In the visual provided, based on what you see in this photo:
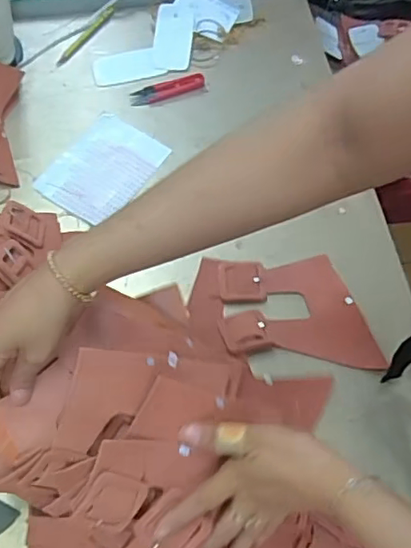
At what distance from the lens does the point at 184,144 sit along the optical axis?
0.734 metres

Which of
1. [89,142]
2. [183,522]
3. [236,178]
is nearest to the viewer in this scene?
[236,178]

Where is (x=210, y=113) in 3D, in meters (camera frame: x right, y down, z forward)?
(0.002, -0.209, 0.760)

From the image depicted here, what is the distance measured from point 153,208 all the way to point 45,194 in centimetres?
33.4

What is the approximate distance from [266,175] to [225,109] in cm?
40.7

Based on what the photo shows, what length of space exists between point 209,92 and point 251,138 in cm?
42.9

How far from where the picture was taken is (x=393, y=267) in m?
0.656

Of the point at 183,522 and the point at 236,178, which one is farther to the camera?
the point at 183,522

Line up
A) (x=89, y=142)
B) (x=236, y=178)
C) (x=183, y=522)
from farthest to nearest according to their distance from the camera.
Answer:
1. (x=89, y=142)
2. (x=183, y=522)
3. (x=236, y=178)

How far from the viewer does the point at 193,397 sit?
442 mm

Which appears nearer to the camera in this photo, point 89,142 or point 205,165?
point 205,165

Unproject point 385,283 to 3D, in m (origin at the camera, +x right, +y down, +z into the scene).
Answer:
(0.191, 0.012, 0.653)

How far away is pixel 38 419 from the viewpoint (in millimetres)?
450

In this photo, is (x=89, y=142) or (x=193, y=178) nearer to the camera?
(x=193, y=178)

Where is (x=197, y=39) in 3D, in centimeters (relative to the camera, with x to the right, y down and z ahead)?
(-1.6, -32.6, 81.5)

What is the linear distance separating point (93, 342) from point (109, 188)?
0.292 metres

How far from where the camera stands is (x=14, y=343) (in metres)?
0.410

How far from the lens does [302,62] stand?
2.667 ft

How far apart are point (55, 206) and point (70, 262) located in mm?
301

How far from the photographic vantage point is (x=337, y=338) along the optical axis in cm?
62.6

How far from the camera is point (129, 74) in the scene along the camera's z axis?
2.564 feet

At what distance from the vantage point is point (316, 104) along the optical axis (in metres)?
0.368

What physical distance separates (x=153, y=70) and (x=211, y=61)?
0.082m
